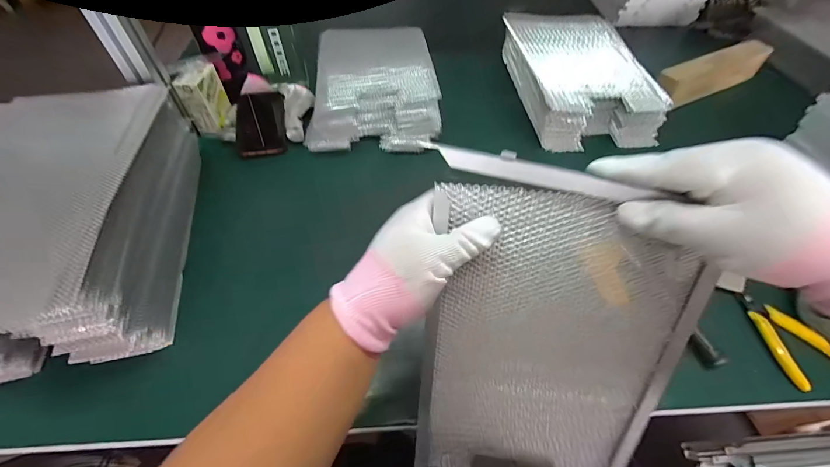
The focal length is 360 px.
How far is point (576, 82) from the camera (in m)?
0.665
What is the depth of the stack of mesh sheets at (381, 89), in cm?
68.1
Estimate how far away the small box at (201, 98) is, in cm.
62.0
